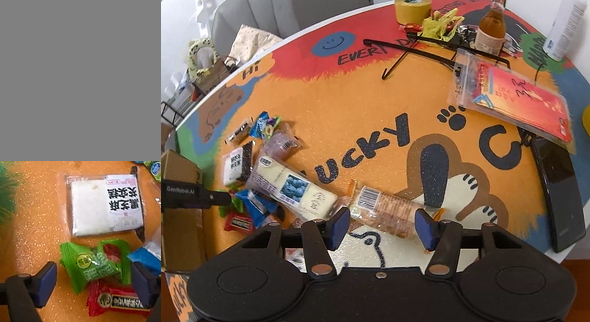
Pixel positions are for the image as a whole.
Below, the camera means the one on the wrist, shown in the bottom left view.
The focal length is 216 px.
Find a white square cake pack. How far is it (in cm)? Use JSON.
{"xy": [105, 205], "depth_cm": 18.6}
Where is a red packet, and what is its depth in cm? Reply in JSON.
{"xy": [117, 301], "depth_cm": 18.0}
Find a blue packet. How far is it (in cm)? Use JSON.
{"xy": [157, 260], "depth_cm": 18.2}
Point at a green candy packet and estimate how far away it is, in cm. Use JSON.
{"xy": [93, 264], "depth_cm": 17.4}
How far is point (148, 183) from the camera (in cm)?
22.6
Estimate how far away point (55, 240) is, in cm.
20.0
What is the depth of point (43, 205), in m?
0.20
